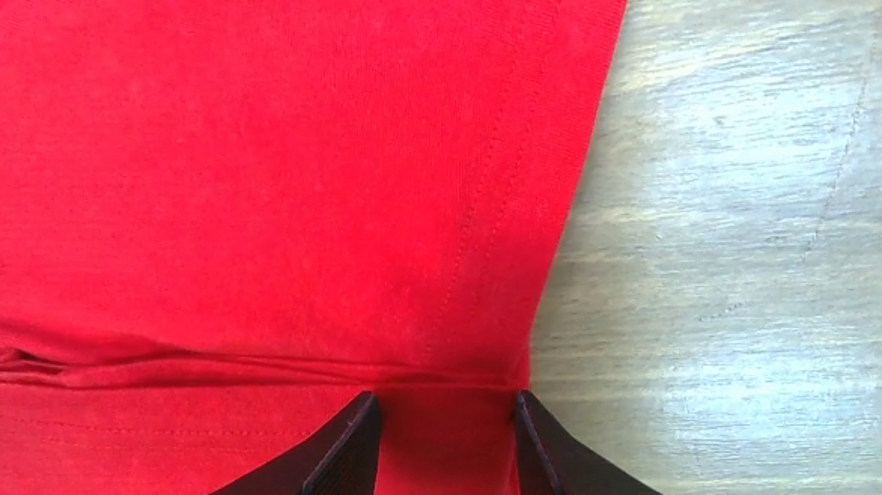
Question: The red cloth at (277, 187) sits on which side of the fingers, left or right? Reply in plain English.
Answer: Pretty sure it's left.

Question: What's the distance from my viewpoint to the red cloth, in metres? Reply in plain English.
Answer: 0.148 m from the camera.

